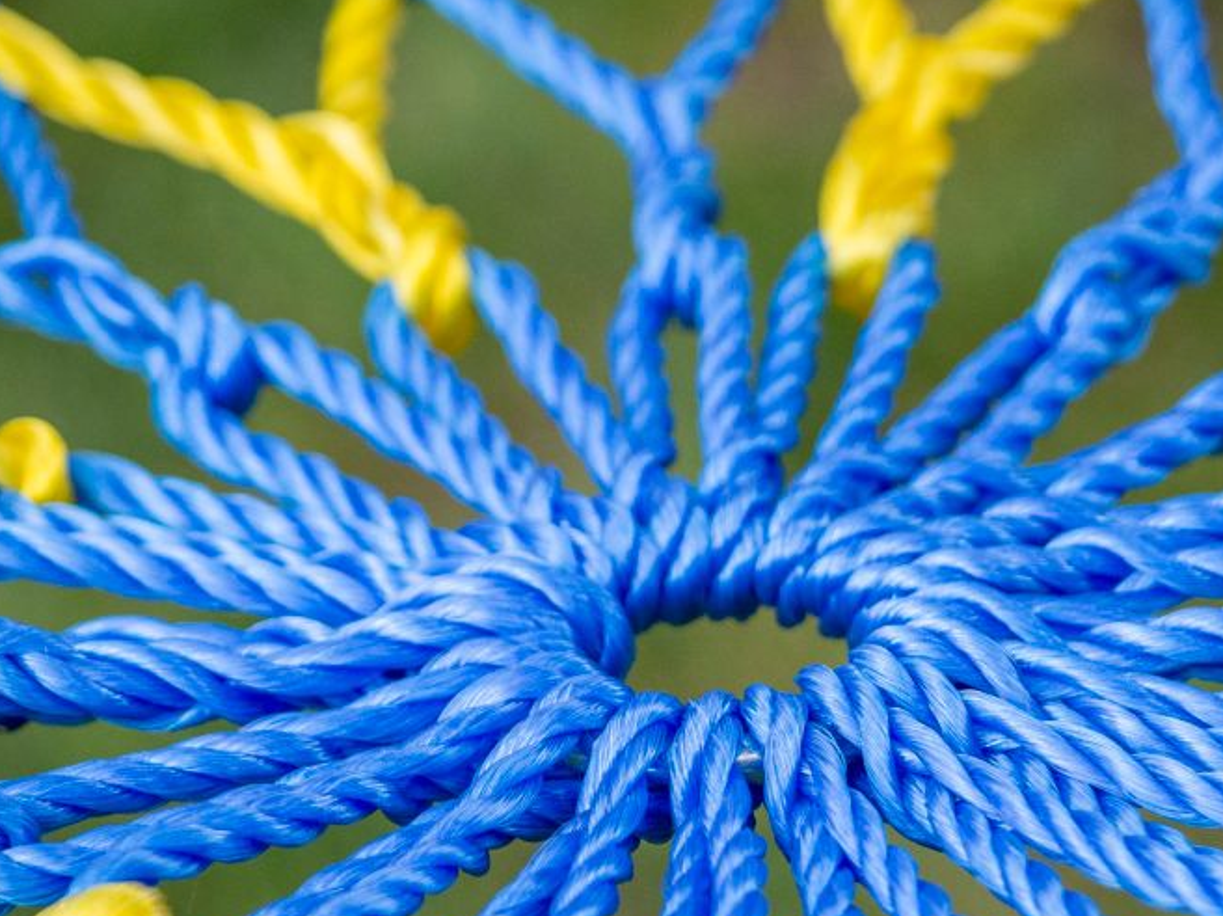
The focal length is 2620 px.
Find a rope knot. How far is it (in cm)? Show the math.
Position in the image: (213, 350)
Endpoints: (177, 289), (246, 410)
Size in pixels = √((246 - 177)² + (410 - 289)²) = 139 px
True size ≈ 1.7 cm
Distance = focal length × true size / size in pixels = 2620 × 1.7 / 139 = 32.0 cm
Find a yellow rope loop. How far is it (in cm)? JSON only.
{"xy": [226, 148], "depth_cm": 32.7}
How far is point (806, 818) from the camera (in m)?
0.290
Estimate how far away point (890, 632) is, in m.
0.296
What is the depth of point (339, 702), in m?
0.299
